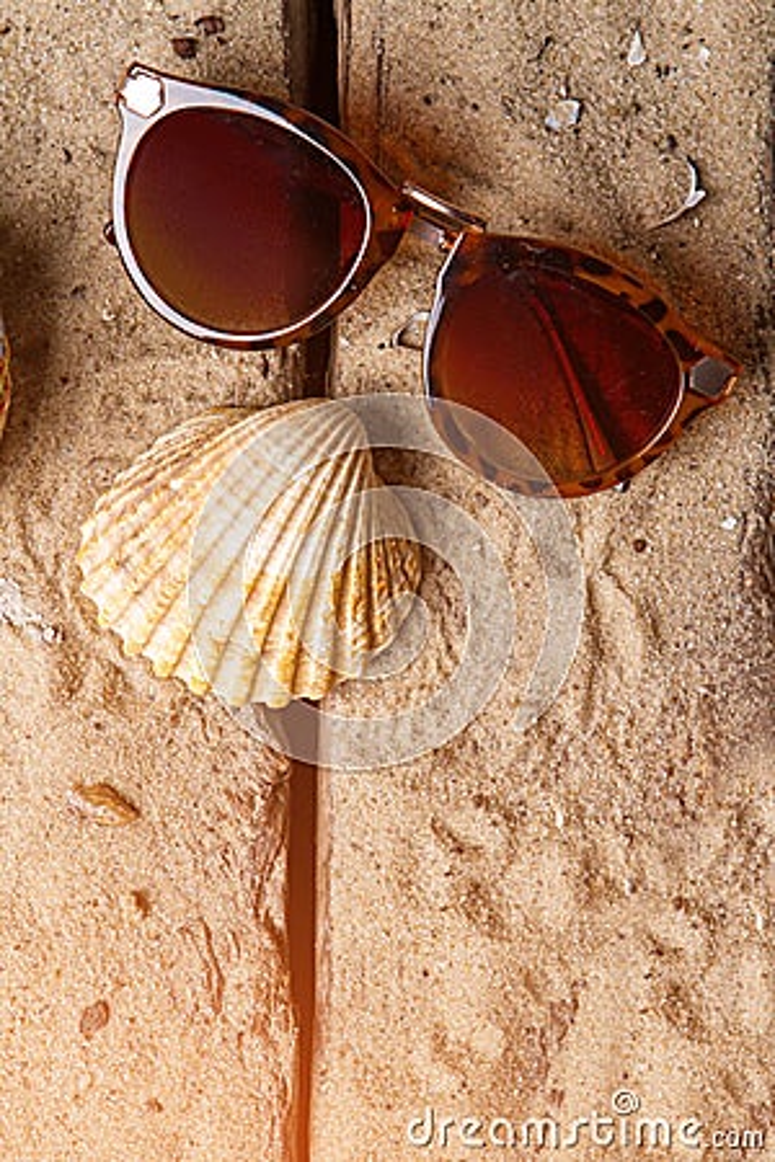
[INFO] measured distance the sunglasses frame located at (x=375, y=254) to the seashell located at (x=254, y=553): 67 mm.
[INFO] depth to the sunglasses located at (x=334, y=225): 487 mm.
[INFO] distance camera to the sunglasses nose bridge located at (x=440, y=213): 485 mm.
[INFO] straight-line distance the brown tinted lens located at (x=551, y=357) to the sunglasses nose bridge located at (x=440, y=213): 37 mm.
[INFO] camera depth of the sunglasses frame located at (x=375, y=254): 489 mm.
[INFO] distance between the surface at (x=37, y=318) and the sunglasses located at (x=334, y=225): 71 mm.
